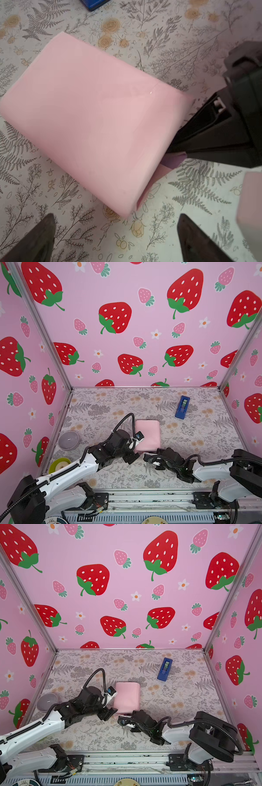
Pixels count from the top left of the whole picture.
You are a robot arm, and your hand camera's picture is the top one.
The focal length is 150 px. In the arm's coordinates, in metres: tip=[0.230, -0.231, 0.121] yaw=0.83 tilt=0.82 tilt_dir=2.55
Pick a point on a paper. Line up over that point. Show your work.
Paper: at (91, 122)
Spot straight below the gripper: (122, 215)
Gap right in the picture: about -0.030 m
Gap up in the picture: about 0.081 m
Picture right, in the arm's axes = (cos(yaw), sin(yaw)) = (cos(0.83), sin(0.83)) = (0.675, 0.738)
Picture up, in the arm's axes = (-sin(yaw), cos(yaw)) = (-0.738, 0.675)
Move = gap right * picture right + gap up * picture up = -0.030 * (0.675, 0.738) + 0.081 * (-0.738, 0.675) = (-0.080, 0.033) m
Target = tip + move = (0.230, -0.231) + (-0.080, 0.033) = (0.150, -0.198) m
Length of the move = sqrt((-0.080)^2 + 0.033^2) = 0.087 m
Already lined up (within 0.02 m)? 0.087 >= 0.02, so no
